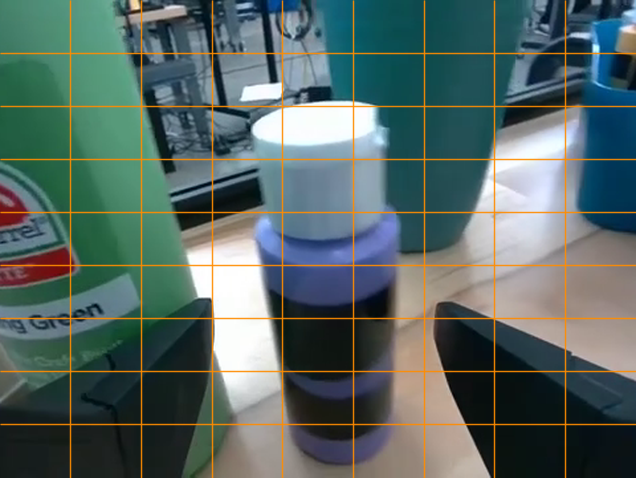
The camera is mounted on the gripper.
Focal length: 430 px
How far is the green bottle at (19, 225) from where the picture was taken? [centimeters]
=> 7.2
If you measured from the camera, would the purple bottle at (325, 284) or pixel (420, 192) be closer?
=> purple bottle at (325, 284)
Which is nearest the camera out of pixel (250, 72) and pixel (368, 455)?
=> pixel (368, 455)
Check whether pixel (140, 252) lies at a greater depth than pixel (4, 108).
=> yep
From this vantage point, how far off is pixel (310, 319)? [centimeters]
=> 9.7
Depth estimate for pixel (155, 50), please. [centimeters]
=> 268.1
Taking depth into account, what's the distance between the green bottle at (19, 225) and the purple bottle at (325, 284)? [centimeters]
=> 5.9
